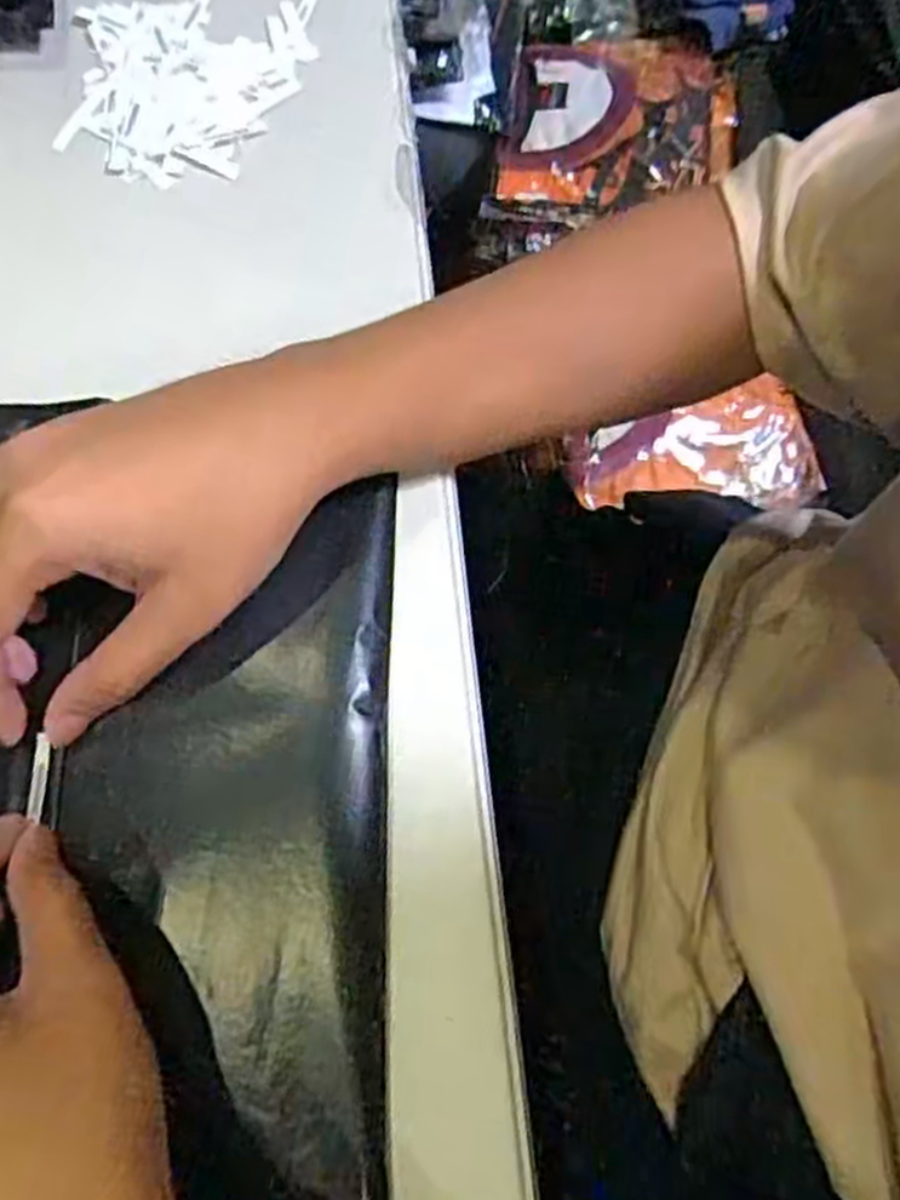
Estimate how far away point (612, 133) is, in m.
0.841
